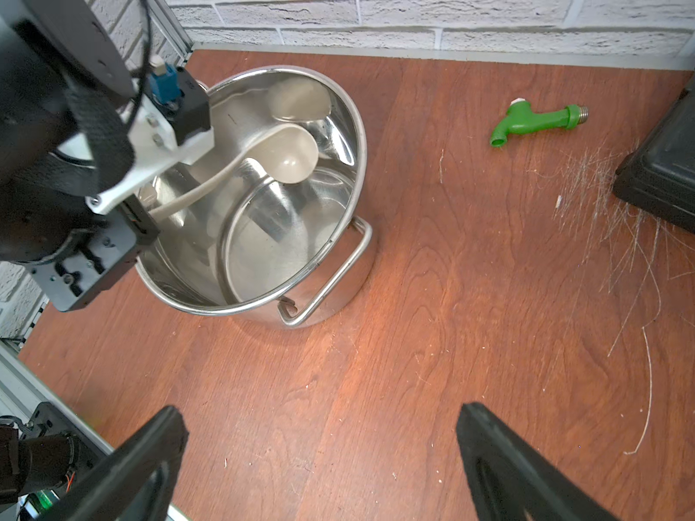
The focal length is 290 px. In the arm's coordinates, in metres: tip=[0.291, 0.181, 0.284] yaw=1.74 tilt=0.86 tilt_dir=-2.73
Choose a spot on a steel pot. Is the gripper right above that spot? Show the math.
Steel pot: at (266, 254)
Spot straight below the gripper: (388, 390)
Error right in the image ≈ -0.170 m
Error up in the image ≈ 0.175 m
Image right, in the arm's axes = (cos(yaw), sin(yaw)) = (cos(1.74), sin(1.74)) = (-0.168, 0.986)
Image up, in the arm's axes = (-sin(yaw), cos(yaw)) = (-0.986, -0.168)
Move = error right · image right + error up · image up = -0.170 · (-0.168, 0.986) + 0.175 · (-0.986, -0.168) = (-0.144, -0.197) m
Target = tip + move = (0.291, 0.181) + (-0.144, -0.197) = (0.147, -0.016) m
Length of the move = √((-0.144)² + (-0.197)²) = 0.244 m
Lined up (within 0.02 m)? 0.244 ≥ 0.02, so no
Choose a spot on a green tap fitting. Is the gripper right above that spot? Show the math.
Green tap fitting: at (521, 122)
Spot straight below the gripper: (388, 390)
Error right in the image ≈ 0.196 m
Error up in the image ≈ 0.309 m
Image right, in the arm's axes = (cos(yaw), sin(yaw)) = (cos(1.74), sin(1.74)) = (-0.168, 0.986)
Image up, in the arm's axes = (-sin(yaw), cos(yaw)) = (-0.986, -0.168)
Move = error right · image right + error up · image up = 0.196 · (-0.168, 0.986) + 0.309 · (-0.986, -0.168) = (-0.338, 0.141) m
Target = tip + move = (0.291, 0.181) + (-0.338, 0.141) = (-0.047, 0.322) m
Length of the move = √((-0.338)² + 0.141²) = 0.366 m
Lined up (within 0.02 m)? 0.366 ≥ 0.02, so no
